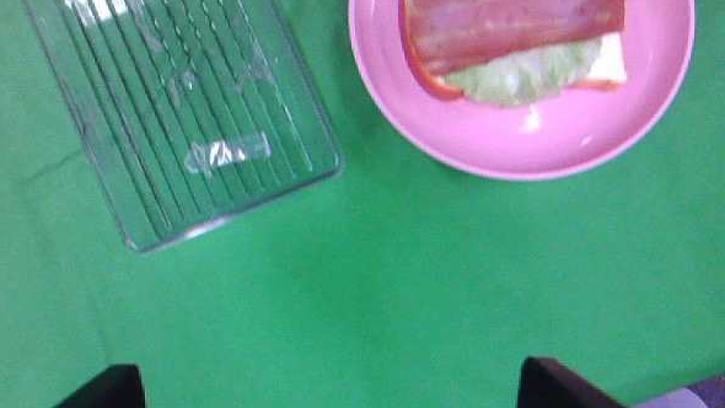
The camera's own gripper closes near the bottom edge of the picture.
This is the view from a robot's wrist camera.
the plate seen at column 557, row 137 fingertip range: 0.325 metres.
finger-to-sandwich gap: 0.310 metres.
